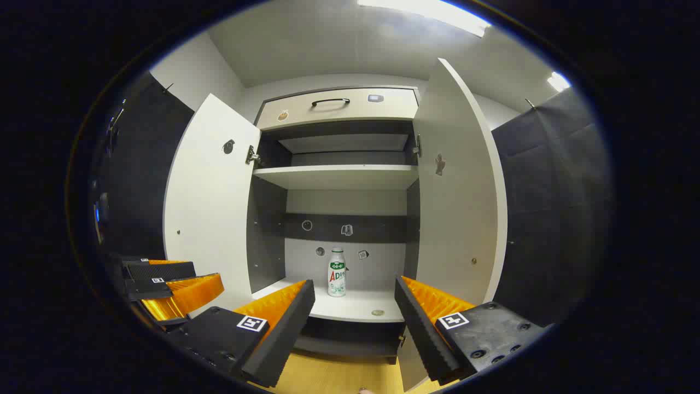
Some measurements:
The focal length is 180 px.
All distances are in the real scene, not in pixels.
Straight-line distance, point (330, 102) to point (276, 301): 558 millimetres.
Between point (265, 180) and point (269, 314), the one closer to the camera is point (269, 314).
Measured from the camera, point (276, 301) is 98 millimetres away.
